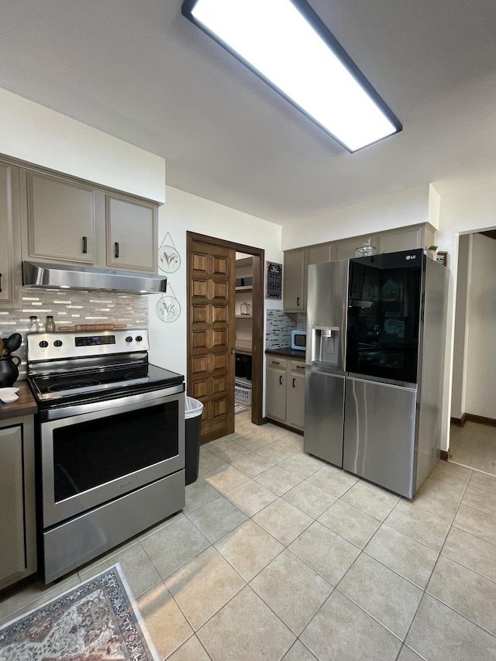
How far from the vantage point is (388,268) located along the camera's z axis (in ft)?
7.28

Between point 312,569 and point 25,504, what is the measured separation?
153cm

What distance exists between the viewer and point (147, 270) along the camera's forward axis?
2.20m

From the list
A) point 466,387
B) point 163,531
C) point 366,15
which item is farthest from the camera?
point 466,387

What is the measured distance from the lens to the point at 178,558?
1.65 meters

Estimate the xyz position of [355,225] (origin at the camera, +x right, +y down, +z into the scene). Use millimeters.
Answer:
(1136, -1108, 3068)

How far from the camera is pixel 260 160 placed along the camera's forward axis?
2.18 meters

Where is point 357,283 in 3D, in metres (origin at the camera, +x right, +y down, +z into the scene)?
(0.92, -0.39, 2.42)

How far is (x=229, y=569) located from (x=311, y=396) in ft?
5.12

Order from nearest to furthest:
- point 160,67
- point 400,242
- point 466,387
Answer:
point 160,67, point 400,242, point 466,387

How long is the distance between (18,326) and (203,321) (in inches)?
60.6

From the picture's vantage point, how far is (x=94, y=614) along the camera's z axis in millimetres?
1335

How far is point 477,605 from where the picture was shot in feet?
4.62

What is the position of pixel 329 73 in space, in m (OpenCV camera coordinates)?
(0.38, -1.18, 1.33)

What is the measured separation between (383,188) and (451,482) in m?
2.62

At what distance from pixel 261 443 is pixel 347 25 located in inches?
124

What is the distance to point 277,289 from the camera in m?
3.79

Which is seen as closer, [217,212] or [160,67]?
[160,67]

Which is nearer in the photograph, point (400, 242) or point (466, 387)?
point (400, 242)

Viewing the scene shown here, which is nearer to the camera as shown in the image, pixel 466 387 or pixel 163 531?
pixel 163 531

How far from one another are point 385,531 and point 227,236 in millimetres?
2884

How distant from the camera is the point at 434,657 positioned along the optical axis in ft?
3.91

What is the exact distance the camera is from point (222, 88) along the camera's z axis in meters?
1.49
